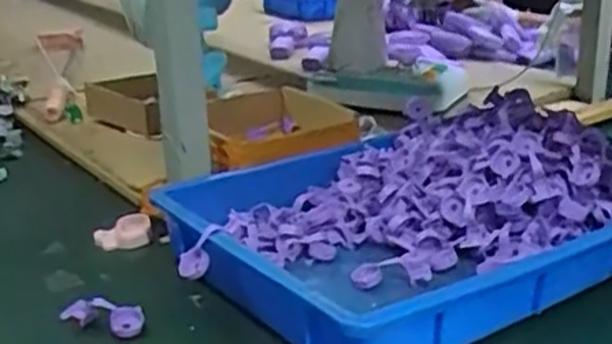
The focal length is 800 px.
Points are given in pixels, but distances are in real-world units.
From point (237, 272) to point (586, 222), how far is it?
35.1 centimetres

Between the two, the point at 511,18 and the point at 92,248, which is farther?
the point at 511,18

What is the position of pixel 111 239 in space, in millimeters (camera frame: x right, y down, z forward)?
(-213, 74, 904)

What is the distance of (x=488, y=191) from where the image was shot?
814 millimetres

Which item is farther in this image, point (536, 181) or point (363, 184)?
point (363, 184)

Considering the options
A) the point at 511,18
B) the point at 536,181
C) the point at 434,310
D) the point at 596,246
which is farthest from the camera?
the point at 511,18

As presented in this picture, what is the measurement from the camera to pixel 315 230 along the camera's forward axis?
0.85 m

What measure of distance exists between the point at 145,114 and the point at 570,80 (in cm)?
75.7

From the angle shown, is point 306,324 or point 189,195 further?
point 189,195

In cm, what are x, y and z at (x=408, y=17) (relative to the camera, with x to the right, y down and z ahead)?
(24.6, -37.1, 188.3)

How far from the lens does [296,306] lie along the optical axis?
26.35 inches

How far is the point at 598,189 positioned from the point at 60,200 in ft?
2.16

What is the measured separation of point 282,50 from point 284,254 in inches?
33.85

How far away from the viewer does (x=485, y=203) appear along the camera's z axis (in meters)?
0.81

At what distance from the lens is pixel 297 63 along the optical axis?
1599 mm

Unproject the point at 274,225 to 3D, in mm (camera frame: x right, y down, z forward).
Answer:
(-33, 58, 872)

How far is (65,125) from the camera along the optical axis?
1253 millimetres

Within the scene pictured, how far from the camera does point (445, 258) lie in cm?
79.9

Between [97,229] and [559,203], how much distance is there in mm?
500

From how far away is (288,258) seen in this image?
0.83 m

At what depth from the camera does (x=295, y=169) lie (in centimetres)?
93.1

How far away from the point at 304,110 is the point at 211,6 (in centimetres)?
24.0

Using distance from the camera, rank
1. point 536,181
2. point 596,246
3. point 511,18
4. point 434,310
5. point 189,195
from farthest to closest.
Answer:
point 511,18 > point 189,195 > point 536,181 > point 596,246 > point 434,310
